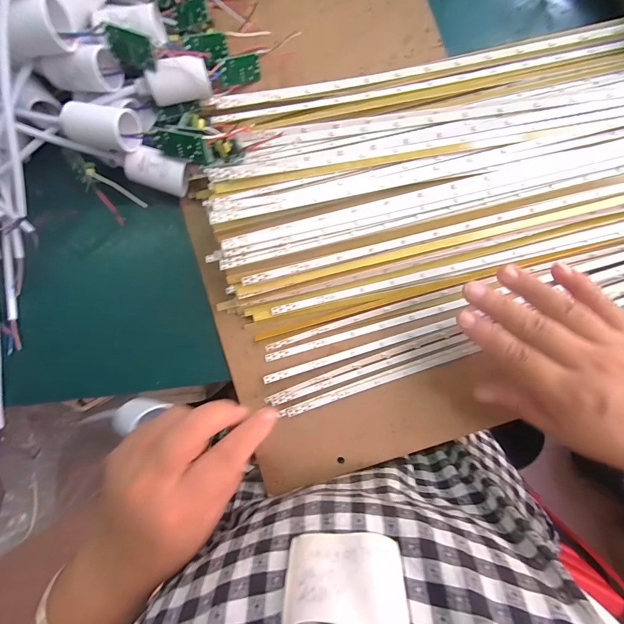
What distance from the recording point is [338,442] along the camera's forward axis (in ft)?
0.84

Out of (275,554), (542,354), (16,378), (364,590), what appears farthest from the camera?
(16,378)

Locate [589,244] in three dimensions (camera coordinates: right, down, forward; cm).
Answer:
(22.5, -5.5, 24.8)

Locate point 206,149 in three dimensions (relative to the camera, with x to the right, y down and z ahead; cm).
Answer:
(-8.0, -12.3, 23.2)

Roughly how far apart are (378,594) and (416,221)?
0.22 meters

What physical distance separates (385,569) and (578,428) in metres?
0.14

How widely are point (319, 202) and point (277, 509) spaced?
20.9 centimetres

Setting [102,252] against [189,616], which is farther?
[102,252]

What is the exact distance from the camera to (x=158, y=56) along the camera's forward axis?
216 millimetres

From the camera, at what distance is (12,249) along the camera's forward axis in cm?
26.9

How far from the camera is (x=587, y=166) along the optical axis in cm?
22.6

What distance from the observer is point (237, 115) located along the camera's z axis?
0.25 m

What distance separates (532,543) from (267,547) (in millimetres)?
149

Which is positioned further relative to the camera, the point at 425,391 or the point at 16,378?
the point at 16,378

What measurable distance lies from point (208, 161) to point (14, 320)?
8.93 inches

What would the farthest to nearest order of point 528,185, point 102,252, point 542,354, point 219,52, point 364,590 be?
point 102,252, point 219,52, point 528,185, point 542,354, point 364,590

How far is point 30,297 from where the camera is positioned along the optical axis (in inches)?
11.09

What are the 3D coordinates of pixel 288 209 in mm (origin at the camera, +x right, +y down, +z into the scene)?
(-17, -74, 222)

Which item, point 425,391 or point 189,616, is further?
point 425,391

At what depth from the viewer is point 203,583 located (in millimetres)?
163

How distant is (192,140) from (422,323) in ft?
0.75

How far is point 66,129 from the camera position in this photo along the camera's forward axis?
0.22 m

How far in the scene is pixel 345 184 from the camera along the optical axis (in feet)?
0.75
